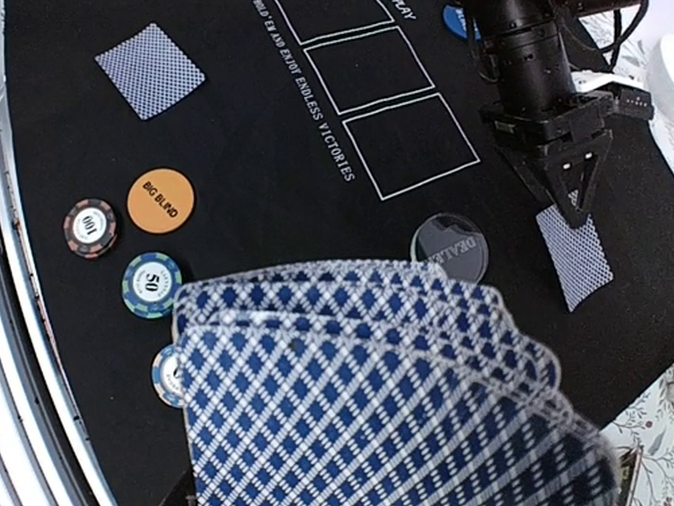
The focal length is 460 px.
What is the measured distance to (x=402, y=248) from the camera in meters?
0.33

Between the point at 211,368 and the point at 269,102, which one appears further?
the point at 269,102

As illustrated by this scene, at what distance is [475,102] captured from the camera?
377 millimetres

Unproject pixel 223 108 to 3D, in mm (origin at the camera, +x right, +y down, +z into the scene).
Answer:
(-87, -111, 334)

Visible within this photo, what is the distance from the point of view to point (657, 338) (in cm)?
35.3

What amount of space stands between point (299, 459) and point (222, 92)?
13.03 inches

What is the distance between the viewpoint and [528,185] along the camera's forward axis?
348 millimetres

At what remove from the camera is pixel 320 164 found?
33.6 cm

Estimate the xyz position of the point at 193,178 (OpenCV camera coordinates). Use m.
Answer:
(-0.104, -0.053, 0.316)

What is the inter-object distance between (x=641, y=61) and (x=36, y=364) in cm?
70.0

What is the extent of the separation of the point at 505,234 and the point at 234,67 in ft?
0.84

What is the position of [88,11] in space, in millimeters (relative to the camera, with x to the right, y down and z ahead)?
(-228, -221, 337)

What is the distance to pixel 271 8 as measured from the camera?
1.205ft

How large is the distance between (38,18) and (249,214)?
29.0 centimetres

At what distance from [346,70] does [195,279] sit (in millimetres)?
209

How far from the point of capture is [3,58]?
12.46 inches

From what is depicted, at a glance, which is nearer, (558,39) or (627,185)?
(558,39)

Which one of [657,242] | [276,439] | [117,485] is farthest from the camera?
[657,242]

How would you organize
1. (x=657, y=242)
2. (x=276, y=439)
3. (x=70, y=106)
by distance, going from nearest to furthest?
(x=276, y=439)
(x=70, y=106)
(x=657, y=242)

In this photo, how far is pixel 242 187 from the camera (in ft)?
1.05

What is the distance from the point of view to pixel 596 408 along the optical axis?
0.33 metres

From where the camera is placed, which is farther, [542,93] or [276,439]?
[542,93]

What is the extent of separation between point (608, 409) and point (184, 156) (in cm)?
39.9
